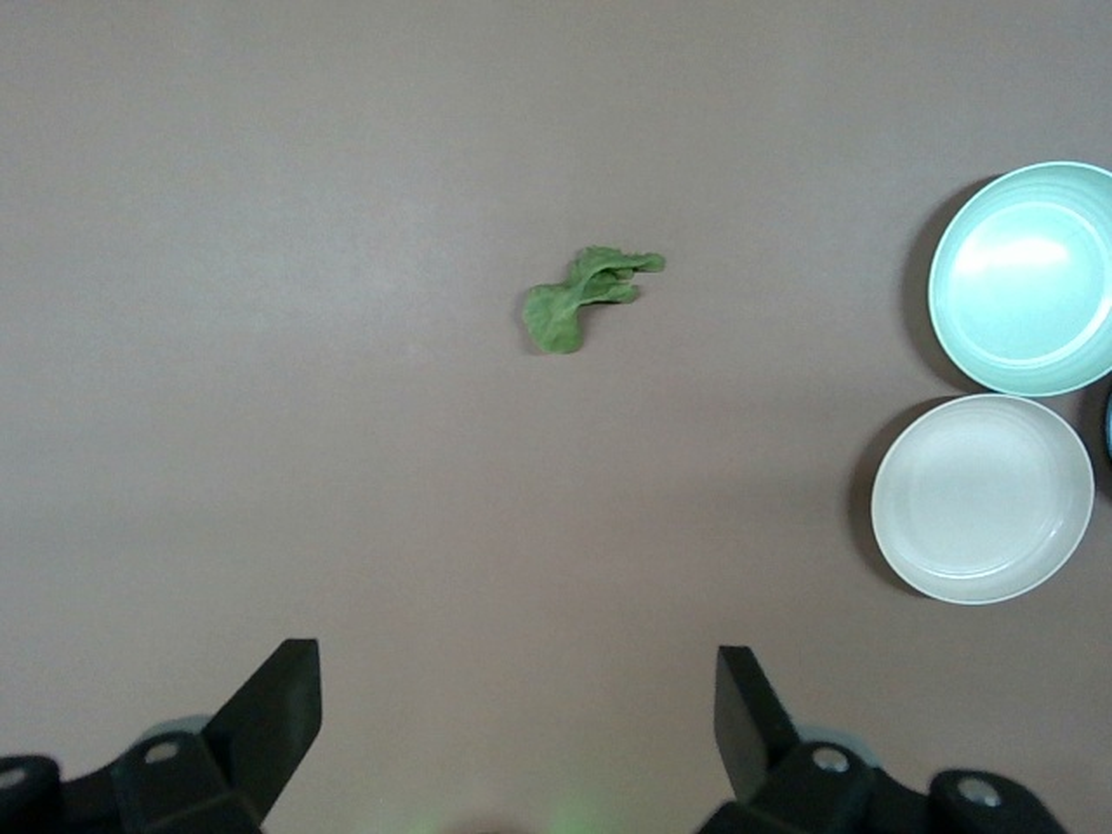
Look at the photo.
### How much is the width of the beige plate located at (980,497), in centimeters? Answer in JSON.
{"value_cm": 20.0}

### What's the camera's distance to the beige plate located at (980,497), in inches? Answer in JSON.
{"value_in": 24.6}

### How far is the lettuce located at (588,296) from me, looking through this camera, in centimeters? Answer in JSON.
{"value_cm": 58.5}

